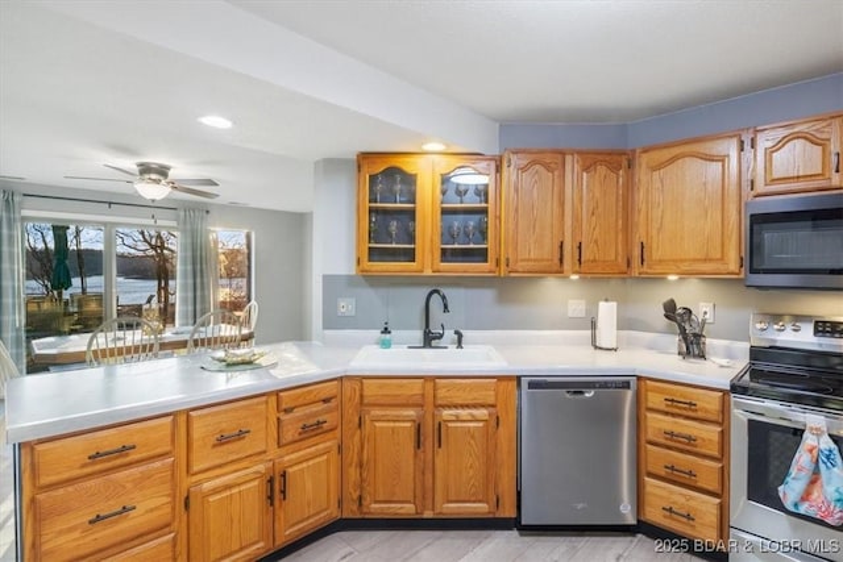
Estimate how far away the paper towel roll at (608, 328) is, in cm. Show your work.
Endpoints: (606, 300), (606, 349)
Physical size ≈ 30.9 cm
Size in the image = 349 - 300 = 49 px
Focal length ≈ 400 px
Depth = focal length × physical size / size in the image = 400 × 30.9 / 49 = 252.2 cm
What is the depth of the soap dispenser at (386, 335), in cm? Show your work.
Endpoints: (385, 321), (385, 348)
Physical size ≈ 18.0 cm
Size in the image = 348 - 321 = 27 px
Depth = focal length × physical size / size in the image = 400 × 18.0 / 27 = 266.7 cm
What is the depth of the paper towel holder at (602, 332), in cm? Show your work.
Endpoints: (607, 314), (607, 350)
Physical size ≈ 23.9 cm
Size in the image = 350 - 314 = 36 px
Depth = focal length × physical size / size in the image = 400 × 23.9 / 36 = 265.6 cm
